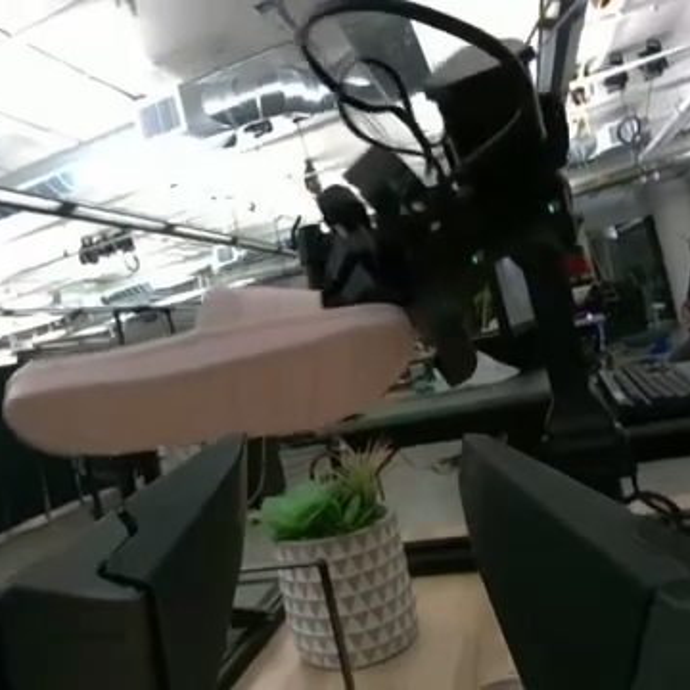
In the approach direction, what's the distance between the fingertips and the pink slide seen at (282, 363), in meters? Approx. 0.229 m
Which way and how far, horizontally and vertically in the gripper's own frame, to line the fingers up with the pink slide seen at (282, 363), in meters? Left by 0.020 m, down by 0.070 m
